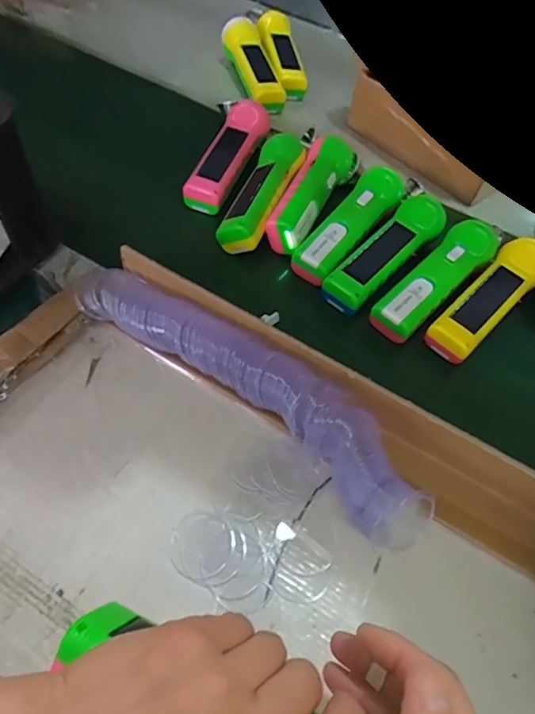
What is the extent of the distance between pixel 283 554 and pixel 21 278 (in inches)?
13.10

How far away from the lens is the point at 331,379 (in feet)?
1.212

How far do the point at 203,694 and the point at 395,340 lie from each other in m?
0.345

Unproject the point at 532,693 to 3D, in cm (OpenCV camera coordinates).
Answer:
(16.6, 21.1, 30.7)

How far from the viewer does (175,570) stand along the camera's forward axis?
0.327m

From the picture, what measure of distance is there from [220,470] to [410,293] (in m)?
0.240

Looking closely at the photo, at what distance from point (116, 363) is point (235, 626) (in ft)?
0.843

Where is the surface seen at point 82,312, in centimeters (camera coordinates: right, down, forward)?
(-15.9, -3.8, 41.9)

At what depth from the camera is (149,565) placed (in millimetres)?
328

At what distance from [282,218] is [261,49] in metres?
0.381

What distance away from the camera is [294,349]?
0.379 metres

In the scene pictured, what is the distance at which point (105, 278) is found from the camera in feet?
1.362

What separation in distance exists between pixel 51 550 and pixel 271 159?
44.1 cm

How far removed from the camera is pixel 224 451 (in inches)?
14.76

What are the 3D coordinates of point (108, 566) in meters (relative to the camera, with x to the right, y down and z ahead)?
(-0.106, 0.139, 0.327)

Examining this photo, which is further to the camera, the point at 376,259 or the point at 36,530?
the point at 376,259

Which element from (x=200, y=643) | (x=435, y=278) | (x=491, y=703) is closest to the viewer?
(x=200, y=643)

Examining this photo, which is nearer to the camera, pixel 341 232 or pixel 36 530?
pixel 36 530

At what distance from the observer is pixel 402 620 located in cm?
32.7

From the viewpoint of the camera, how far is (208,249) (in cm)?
53.5

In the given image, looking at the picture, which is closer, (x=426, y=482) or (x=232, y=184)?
(x=426, y=482)

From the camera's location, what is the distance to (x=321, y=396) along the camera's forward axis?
0.358 meters

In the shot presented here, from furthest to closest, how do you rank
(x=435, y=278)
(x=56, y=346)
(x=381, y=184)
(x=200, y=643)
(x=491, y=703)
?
(x=381, y=184) → (x=435, y=278) → (x=56, y=346) → (x=491, y=703) → (x=200, y=643)
